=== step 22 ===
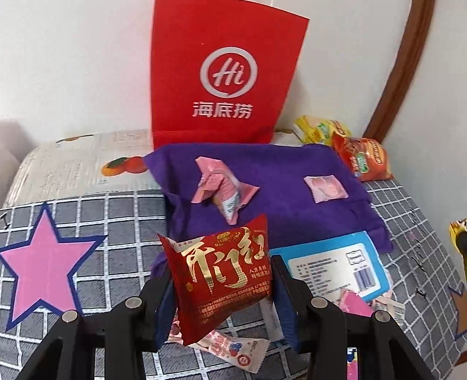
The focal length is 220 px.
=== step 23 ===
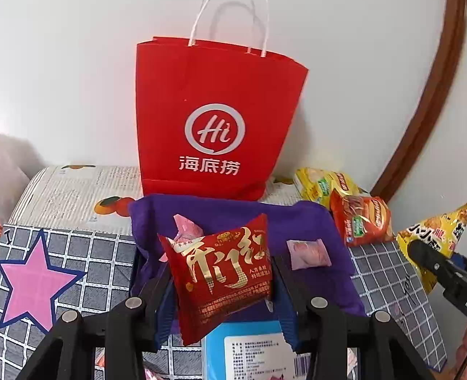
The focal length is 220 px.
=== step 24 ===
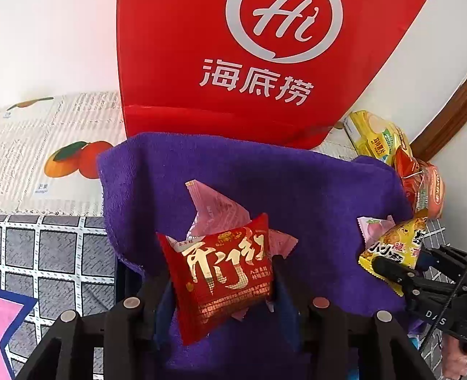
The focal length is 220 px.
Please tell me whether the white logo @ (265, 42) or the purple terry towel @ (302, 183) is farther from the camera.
the purple terry towel
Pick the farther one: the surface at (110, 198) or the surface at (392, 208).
the surface at (392, 208)
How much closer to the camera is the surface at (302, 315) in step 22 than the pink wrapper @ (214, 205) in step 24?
8.4 centimeters
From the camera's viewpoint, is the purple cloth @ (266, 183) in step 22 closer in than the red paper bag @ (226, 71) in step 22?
no
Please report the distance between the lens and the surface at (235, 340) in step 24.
about 13.9 centimeters
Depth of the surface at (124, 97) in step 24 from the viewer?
about 16.2 centimeters
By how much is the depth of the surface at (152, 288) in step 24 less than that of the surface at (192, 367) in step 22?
8.2 centimeters
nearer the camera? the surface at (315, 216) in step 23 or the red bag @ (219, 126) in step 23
the red bag @ (219, 126) in step 23
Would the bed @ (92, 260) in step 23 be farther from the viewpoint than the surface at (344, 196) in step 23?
no
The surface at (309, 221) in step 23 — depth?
about 39.9 centimeters
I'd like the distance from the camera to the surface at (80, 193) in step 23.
about 36.0 centimeters
